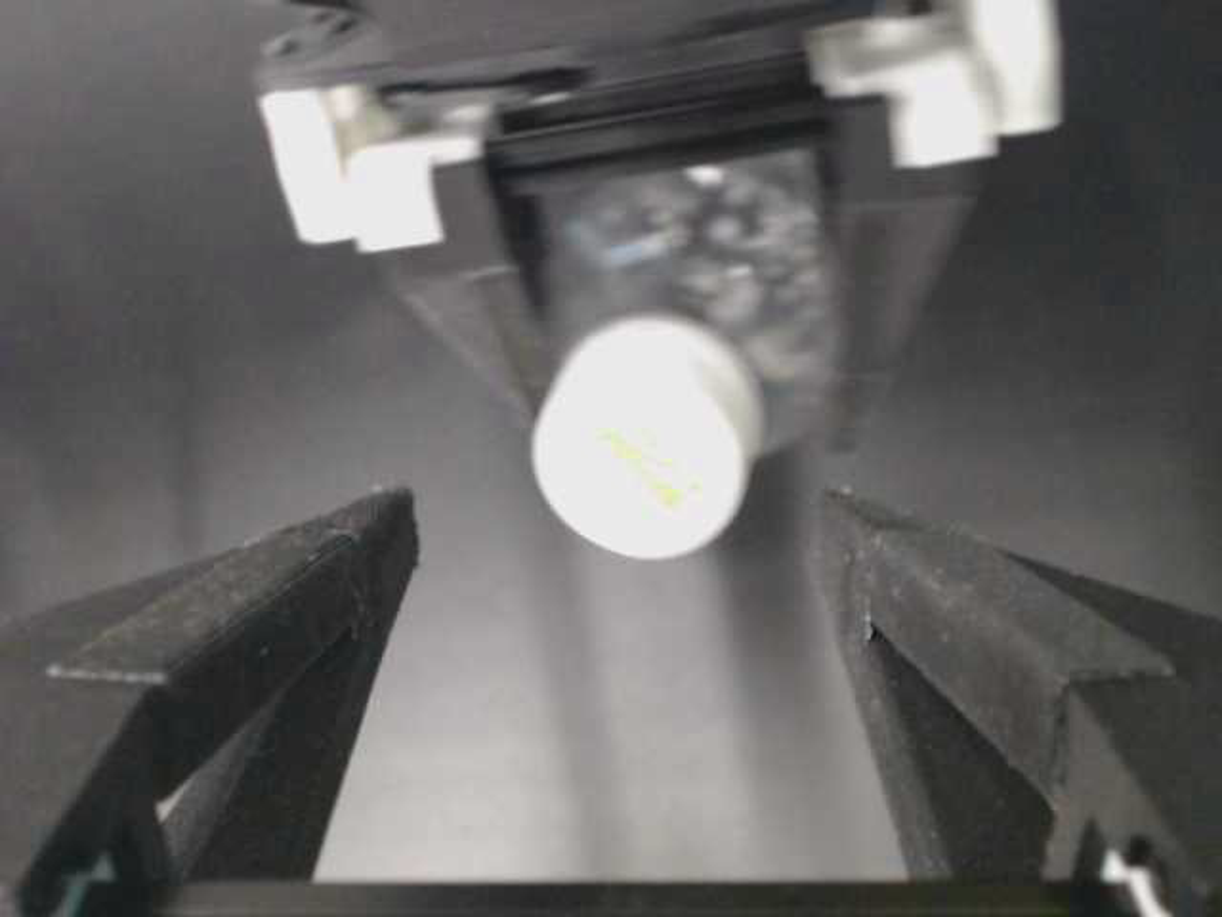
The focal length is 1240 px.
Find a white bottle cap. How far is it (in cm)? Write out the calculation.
Location: (652, 419)
Endpoints: (597, 543), (703, 330)
Span in pixels = sqrt((703 - 597)^2 + (543 - 330)^2) = 238 px
True span ≈ 3.8 cm
Depth = focal length * true span / span in pixels = 1240 * 3.8 / 238 = 19.8 cm
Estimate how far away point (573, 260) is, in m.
0.272
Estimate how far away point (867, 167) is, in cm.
23.3
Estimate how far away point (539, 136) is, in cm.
24.8
